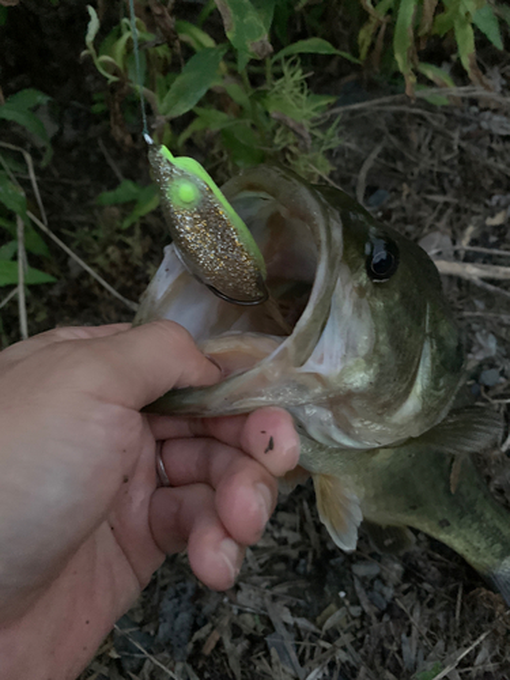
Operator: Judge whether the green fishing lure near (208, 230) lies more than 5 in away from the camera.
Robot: yes
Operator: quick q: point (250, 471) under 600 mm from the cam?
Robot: yes
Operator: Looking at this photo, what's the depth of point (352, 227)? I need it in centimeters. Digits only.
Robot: 22.7
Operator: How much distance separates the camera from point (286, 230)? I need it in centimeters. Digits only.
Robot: 24.9
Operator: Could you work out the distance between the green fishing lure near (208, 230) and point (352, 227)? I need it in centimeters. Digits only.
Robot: 5.0
